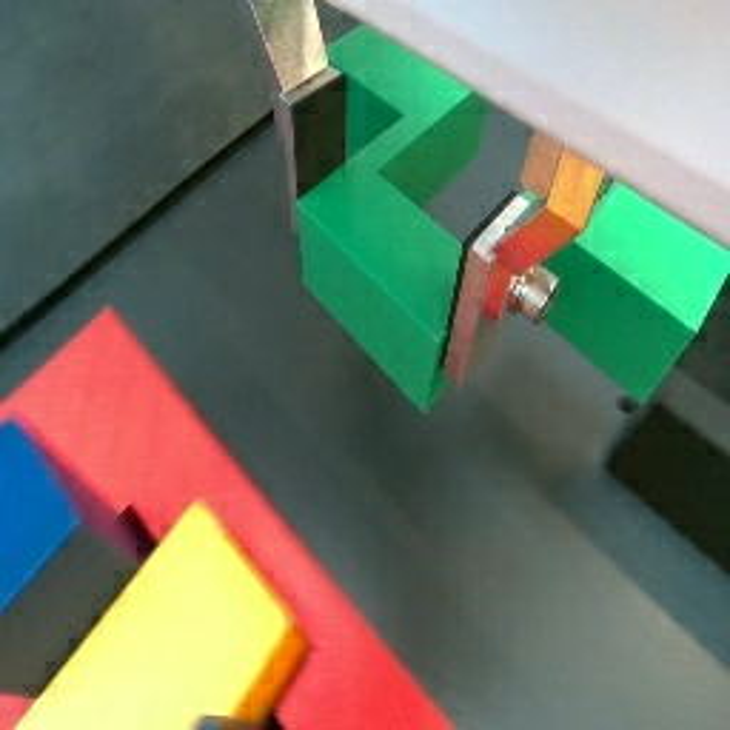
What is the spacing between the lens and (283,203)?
29.0 cm

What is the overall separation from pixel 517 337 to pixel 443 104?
0.100 meters

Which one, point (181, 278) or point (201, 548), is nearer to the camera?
point (201, 548)

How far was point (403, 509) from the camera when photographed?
0.204 metres

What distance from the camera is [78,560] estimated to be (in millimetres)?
97

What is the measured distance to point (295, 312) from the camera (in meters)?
0.253

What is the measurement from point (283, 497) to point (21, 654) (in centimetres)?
11.8

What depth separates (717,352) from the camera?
21.3 cm

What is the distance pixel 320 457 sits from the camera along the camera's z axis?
0.215m

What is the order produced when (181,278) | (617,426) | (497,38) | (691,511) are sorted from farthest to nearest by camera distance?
(181,278) → (617,426) → (691,511) → (497,38)

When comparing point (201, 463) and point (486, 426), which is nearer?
point (201, 463)

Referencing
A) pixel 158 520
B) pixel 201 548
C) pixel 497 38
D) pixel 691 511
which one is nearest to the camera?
pixel 497 38

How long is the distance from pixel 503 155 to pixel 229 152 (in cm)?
19.0

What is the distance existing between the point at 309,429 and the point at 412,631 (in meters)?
0.084

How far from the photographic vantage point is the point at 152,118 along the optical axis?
0.910 ft

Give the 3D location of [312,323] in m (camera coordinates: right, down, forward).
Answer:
(-0.025, -0.019, 0.249)

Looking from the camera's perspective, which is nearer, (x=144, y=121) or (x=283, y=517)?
(x=283, y=517)

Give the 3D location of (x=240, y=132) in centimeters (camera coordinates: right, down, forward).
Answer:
(-8.0, -12.3, 30.9)

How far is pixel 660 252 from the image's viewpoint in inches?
6.20

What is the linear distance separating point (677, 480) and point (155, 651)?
19.6 centimetres

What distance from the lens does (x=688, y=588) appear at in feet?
0.610

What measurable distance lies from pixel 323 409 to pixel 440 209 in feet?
0.421

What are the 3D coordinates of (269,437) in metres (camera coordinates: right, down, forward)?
(-0.043, 0.026, 0.220)
